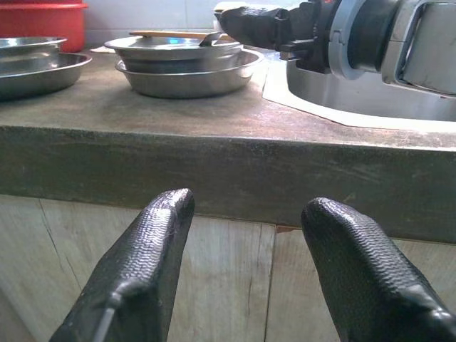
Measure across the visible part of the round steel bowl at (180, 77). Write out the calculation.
Physical span: about 13.5 cm
Edge pixels: (130, 82), (254, 70)
Span in pixels = sqrt((254 - 130)^2 + (82 - 70)^2) = 125 px
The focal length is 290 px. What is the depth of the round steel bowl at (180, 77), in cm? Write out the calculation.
Depth = focal length * physical span / span in pixels = 290 * 13.5 / 125 = 31.3 cm
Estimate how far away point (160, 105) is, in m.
0.284
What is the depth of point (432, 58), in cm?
16.0
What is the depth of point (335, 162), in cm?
20.4
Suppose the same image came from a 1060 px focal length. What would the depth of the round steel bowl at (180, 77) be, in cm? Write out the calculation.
Depth = focal length * physical span / span in pixels = 1060 * 13.5 / 125 = 114.5 cm
